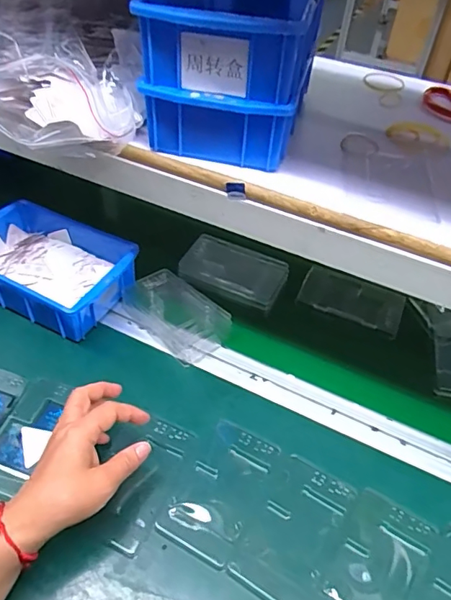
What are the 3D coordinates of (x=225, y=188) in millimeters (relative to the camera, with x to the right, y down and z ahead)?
(0, -98, 449)

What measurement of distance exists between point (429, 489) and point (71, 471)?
338 millimetres

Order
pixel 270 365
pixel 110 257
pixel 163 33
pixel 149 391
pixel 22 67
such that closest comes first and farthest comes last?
pixel 163 33, pixel 22 67, pixel 149 391, pixel 270 365, pixel 110 257

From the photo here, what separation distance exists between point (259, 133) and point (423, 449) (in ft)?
1.184

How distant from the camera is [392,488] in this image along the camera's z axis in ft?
1.601

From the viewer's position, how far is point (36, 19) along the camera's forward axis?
46.8 cm

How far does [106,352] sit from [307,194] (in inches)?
11.30

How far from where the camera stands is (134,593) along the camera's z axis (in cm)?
41.9

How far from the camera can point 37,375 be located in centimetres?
55.0

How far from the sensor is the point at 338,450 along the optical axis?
0.516 metres

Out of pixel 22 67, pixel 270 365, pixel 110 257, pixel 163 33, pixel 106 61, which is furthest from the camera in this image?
pixel 110 257

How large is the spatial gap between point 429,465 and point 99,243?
46.6cm

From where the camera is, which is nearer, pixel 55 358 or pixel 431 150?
pixel 431 150

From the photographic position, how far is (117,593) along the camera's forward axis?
41.8 centimetres

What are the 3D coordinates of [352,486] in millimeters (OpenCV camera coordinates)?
(121, 179, 486)

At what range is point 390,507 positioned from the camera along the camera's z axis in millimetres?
474

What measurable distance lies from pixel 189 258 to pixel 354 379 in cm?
25.1

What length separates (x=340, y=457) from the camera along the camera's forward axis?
50.7cm

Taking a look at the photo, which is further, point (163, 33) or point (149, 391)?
point (149, 391)

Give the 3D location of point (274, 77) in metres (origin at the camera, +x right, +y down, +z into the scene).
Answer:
(0.037, -0.172, 0.393)

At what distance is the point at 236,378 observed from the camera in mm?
580

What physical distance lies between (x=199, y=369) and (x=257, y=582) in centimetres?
22.6
